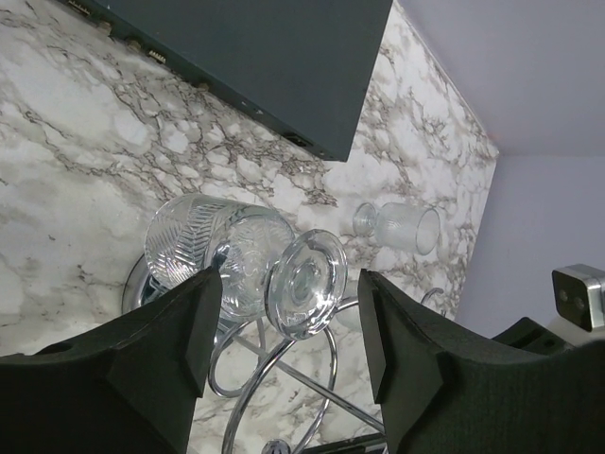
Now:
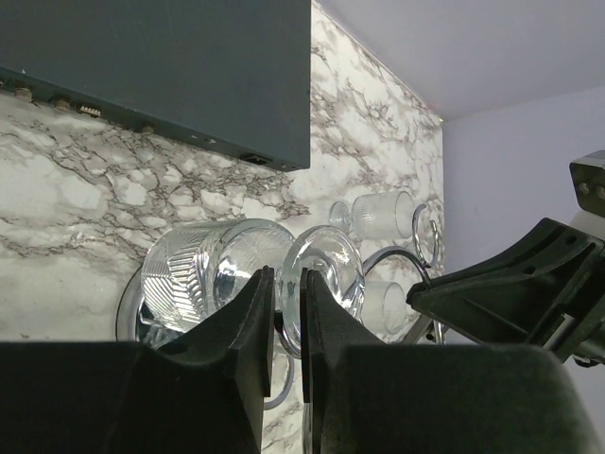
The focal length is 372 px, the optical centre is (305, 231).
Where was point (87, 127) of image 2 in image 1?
[151, 70]
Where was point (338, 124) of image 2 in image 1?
[389, 129]
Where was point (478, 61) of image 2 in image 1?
[551, 101]
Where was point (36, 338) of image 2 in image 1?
[60, 242]
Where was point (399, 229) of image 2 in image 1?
[418, 245]
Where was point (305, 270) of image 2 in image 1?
moved
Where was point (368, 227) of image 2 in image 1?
[389, 235]
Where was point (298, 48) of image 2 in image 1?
[366, 46]
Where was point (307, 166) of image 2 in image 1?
[345, 160]
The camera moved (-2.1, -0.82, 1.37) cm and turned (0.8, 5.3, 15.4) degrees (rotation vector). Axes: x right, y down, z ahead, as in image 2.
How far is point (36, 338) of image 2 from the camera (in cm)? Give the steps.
Match in image 1: (60, 242)
Lens distortion: small
With the camera's turn undone = (60, 242) rotated by (-0.8, -5.3, -15.4) degrees = (21, 322)
Disparity in y = 322 - 338 = -16 px
Pixels from centre = 322 - 231 = 91 px
Depth = (focal length × move down - pixels from centre × move ahead) / disparity = (372 × (-0.82) - 91 × 1.37) / (-16) = (-305.04 - 124.67) / (-16) = -429.71 / (-16) = 26.9 cm
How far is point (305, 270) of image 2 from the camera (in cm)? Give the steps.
Match in image 1: it moved, so can't triangulate
Depth ≈ 14.4 cm
